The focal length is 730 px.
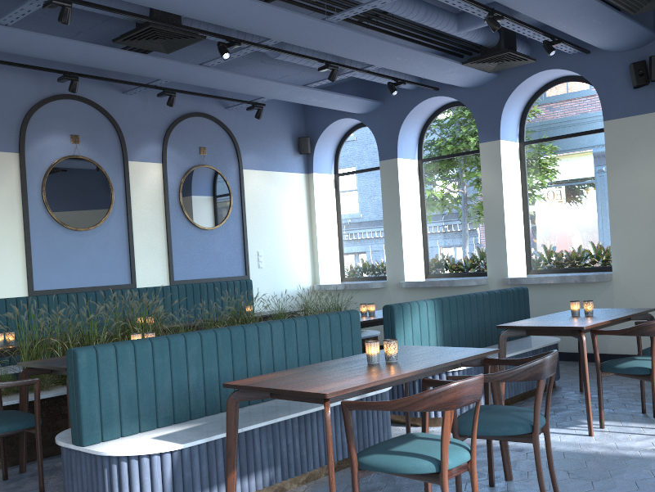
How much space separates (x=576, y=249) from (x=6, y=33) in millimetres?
6484

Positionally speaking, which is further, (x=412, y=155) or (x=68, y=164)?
(x=412, y=155)

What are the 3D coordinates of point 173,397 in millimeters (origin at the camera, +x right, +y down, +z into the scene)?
(-864, 852, 4097)

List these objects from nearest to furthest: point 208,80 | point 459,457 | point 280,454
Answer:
point 459,457
point 280,454
point 208,80

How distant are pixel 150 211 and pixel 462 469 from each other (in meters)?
6.71

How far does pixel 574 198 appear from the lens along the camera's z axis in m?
8.71

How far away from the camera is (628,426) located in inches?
201

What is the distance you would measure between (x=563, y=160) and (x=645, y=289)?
6.43ft

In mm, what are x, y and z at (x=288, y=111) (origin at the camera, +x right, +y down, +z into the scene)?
(-579, -1991, 10882)

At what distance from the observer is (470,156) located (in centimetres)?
970

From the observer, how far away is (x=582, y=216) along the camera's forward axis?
8649 millimetres

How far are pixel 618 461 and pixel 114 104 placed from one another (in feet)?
22.6

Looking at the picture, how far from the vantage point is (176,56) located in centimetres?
887

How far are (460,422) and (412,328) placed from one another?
7.17ft

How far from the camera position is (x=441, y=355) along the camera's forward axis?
13.0 feet

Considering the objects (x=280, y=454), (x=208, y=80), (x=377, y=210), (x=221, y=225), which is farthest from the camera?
(x=377, y=210)

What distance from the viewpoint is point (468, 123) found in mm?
9711

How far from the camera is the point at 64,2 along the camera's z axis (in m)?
5.67

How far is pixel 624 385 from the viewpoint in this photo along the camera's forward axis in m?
6.57

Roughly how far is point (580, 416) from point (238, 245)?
568cm

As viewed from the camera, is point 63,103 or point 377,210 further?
point 377,210

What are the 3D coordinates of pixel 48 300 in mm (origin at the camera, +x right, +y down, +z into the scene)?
(-3012, 586, 7960)

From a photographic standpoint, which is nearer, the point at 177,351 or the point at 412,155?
the point at 177,351
